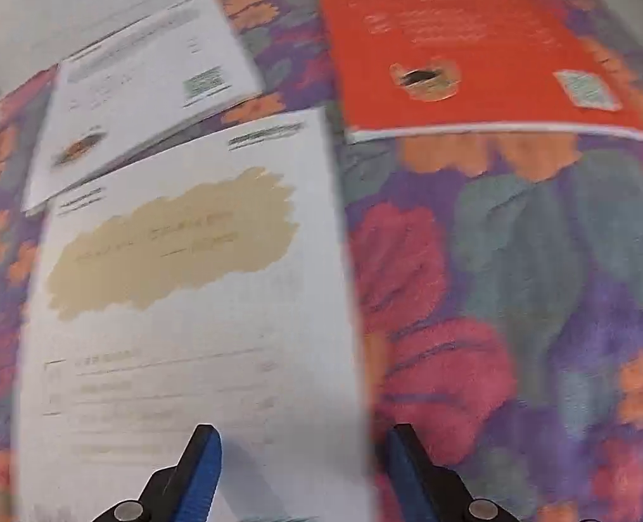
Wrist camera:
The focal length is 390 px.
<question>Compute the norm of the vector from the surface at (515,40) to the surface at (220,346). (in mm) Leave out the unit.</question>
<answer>249</answer>
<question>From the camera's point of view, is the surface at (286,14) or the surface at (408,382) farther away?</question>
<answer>surface at (286,14)</answer>
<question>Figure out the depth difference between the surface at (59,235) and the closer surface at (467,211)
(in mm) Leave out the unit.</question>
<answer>38</answer>
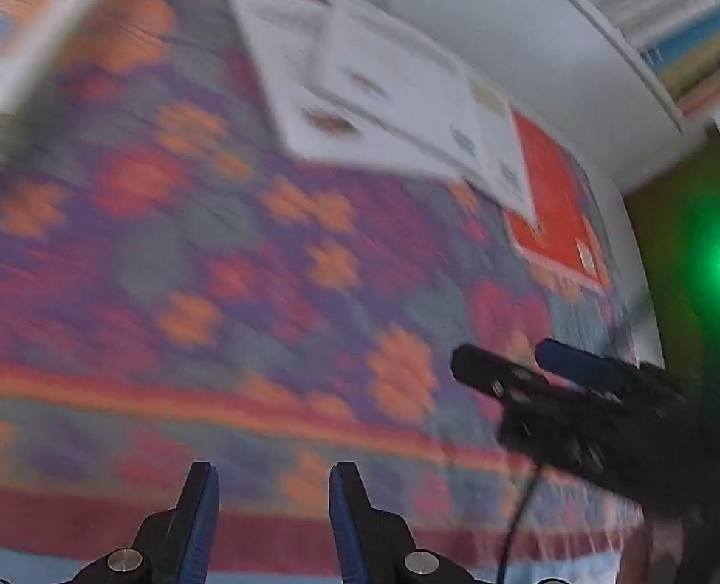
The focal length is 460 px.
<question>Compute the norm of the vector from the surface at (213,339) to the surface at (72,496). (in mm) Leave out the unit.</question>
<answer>95</answer>
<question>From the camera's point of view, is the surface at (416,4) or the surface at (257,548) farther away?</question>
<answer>surface at (416,4)</answer>
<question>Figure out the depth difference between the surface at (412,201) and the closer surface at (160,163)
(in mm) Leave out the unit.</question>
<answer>108</answer>
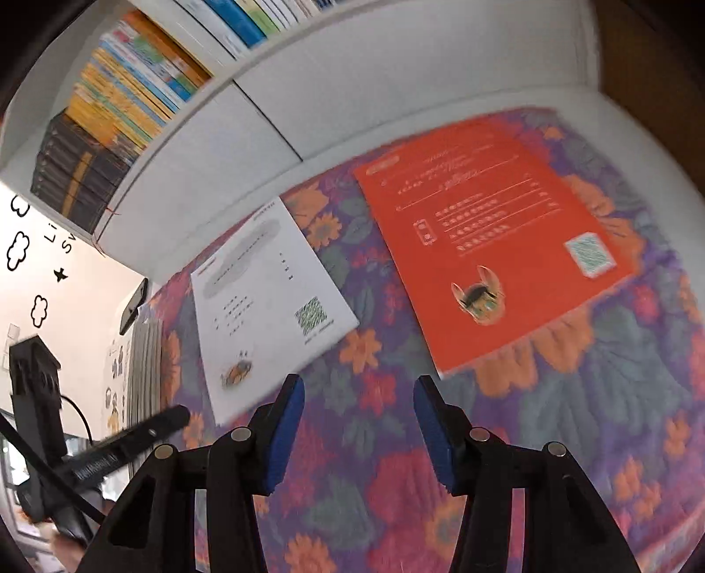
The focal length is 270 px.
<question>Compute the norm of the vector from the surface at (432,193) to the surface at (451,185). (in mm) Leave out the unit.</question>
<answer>21</answer>
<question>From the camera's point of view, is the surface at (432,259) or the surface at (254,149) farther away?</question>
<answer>surface at (254,149)</answer>
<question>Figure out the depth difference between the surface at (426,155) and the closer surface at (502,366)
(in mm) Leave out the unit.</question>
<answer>98</answer>
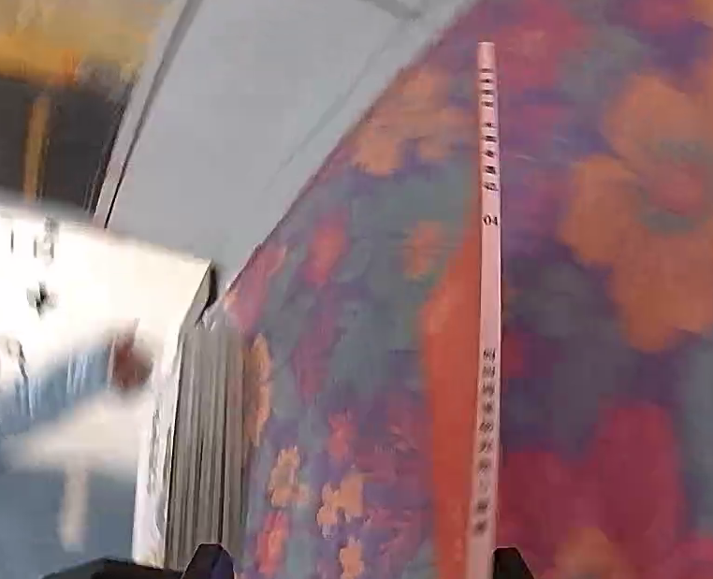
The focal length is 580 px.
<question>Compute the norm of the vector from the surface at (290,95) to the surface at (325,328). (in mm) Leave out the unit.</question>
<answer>276</answer>
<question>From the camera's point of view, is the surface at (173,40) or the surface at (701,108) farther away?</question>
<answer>surface at (173,40)</answer>
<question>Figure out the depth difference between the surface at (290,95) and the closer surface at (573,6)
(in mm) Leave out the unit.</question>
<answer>287</answer>
